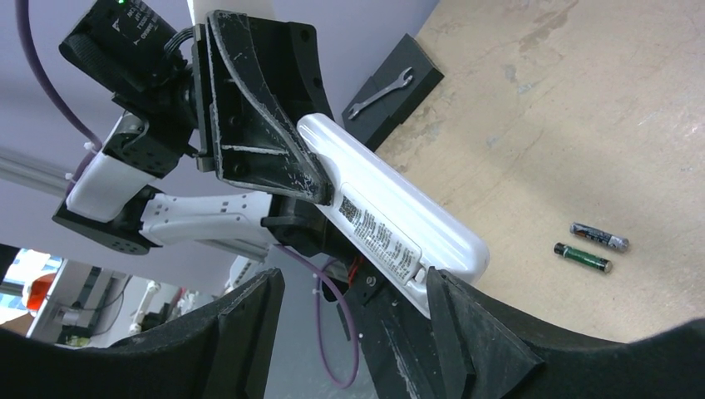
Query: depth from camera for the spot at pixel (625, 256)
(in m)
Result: 0.269 m
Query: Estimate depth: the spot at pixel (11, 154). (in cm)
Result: 59.6 cm
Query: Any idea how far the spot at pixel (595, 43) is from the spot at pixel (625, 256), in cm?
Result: 22.2 cm
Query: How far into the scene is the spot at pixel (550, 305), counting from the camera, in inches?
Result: 11.8 in
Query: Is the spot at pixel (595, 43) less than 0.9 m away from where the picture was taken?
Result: Yes
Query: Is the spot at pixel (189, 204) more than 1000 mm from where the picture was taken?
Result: No
